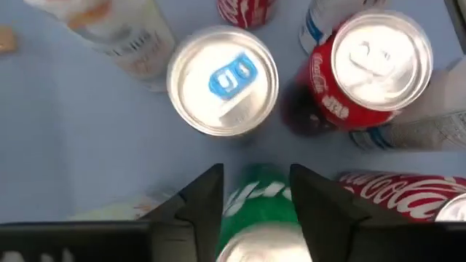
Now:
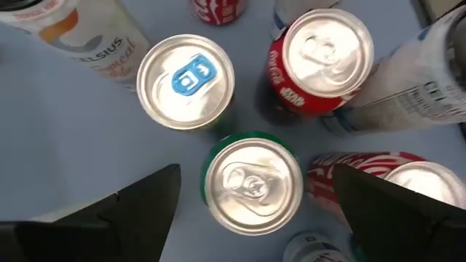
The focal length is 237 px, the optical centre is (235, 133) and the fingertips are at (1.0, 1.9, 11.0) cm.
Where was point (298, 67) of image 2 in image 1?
[345, 75]
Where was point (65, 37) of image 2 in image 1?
[92, 26]
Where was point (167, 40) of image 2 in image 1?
[206, 35]
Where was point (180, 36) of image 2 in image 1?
[222, 32]
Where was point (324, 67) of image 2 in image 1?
[374, 77]
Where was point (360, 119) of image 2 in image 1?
[400, 137]
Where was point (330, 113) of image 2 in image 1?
[366, 127]
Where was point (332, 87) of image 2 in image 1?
[382, 100]
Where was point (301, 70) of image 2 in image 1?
[348, 79]
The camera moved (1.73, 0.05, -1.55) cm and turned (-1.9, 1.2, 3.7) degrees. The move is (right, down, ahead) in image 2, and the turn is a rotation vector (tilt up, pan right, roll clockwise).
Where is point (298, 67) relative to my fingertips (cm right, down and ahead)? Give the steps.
Match in image 1: (345, 75)
Lens distortion: small
Corrected for the turn = (345, 75) rotated by (1.9, -1.2, -3.7) degrees = (336, 60)
Parallax in x = 336 − 298 = 38 px
Pixels from centre = 336 − 235 = 101 px
Depth = (focal length × move right − pixels from centre × move ahead) ÷ parallax = (237 × 1.73 − 101 × (-1.55)) ÷ 38 = (410.01 − (-156.55)) ÷ 38 = 566.56 ÷ 38 = 14.9 cm
Right of the camera = (x − centre x) × depth ÷ focal length = (298 − 235) × 14.9 ÷ 237 = 4.0 cm
Down from the camera = (y − centre y) × depth ÷ focal length = (67 − 133) × 14.9 ÷ 237 = -4.1 cm
From the fingertips = (right, down, depth) − fingertips = (4.0, -4.1, 14.9) − (1.0, 1.9, 11.0) = (3.0, -6.0, 3.9) cm
Between the fingers? no
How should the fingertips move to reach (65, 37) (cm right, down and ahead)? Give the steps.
Match in image 1: (92, 26)
Lens distortion: small
Corrected for the turn = (92, 26) rotated by (1.9, -1.2, -3.7) degrees = (76, 25)
Parallax in y = 25 − 37 = -12 px
Pixels from centre = 25 − 133 = -108 px
Depth = (focal length × move down − pixels from centre × move ahead) ÷ parallax = (237 × 0.05 − (-108) × (-1.55)) ÷ (-12) = (11.85 − 167.4) ÷ (-12) = -155.55 ÷ (-12) = 13.0 cm
Right of the camera ≈ -9.5 cm
Down from the camera ≈ -5.3 cm
From the fingertips = (right, down, depth) − fingertips = (-9.5, -5.3, 13.0) − (1.0, 1.9, 11.0) = (-10.5, -7.2, 2.0) cm
Between the fingers? no
